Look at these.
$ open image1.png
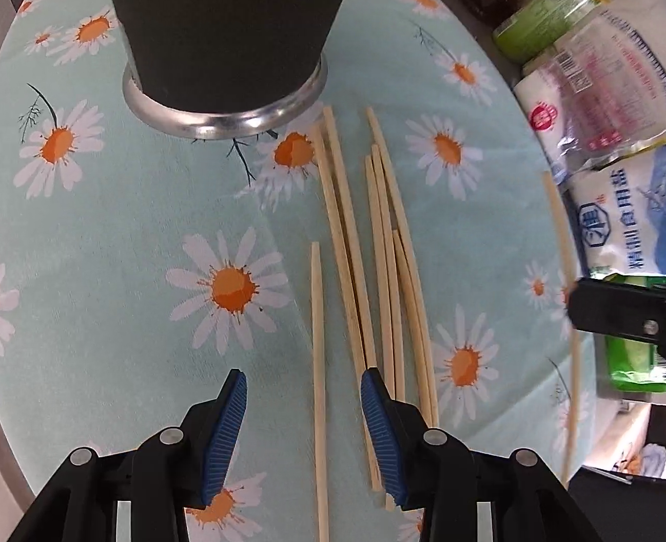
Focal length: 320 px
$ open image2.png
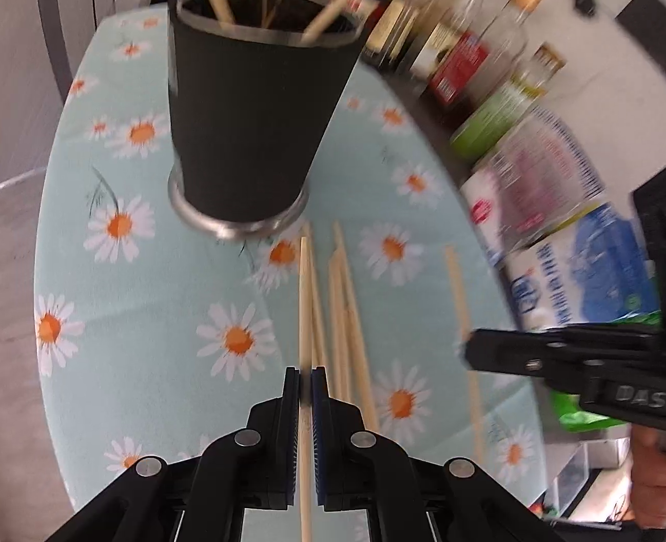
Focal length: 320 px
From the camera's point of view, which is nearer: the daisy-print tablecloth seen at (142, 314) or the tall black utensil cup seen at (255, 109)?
Between the tall black utensil cup seen at (255, 109) and the daisy-print tablecloth seen at (142, 314), the nearer to the camera turns out to be the tall black utensil cup.

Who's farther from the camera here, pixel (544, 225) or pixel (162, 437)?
Between pixel (544, 225) and pixel (162, 437), the object deeper in the scene is pixel (544, 225).

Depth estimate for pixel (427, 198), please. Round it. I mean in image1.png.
Measured from the camera, pixel (427, 198) is 7in away.

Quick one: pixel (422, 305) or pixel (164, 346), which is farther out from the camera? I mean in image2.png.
As for pixel (164, 346) and pixel (422, 305), the farther away is pixel (422, 305).

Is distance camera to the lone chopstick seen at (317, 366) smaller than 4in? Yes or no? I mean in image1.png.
no

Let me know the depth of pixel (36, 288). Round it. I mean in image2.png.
Relative to the camera, pixel (36, 288) sits at a depth of 6in.

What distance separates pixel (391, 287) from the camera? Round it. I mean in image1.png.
The camera sees pixel (391, 287) at a depth of 6in.

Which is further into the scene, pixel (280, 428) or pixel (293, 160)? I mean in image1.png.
Of the pair pixel (280, 428) and pixel (293, 160), the one farther out is pixel (293, 160).

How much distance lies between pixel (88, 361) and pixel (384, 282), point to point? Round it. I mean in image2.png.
The actual distance between pixel (88, 361) and pixel (384, 282) is close to 9in.

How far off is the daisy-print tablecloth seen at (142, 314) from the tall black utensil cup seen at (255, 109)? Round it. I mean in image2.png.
The 3D distance between the tall black utensil cup seen at (255, 109) and the daisy-print tablecloth seen at (142, 314) comes to 6in.

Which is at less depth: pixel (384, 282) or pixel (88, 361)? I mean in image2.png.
Of pixel (384, 282) and pixel (88, 361), the lower depth value goes to pixel (88, 361).

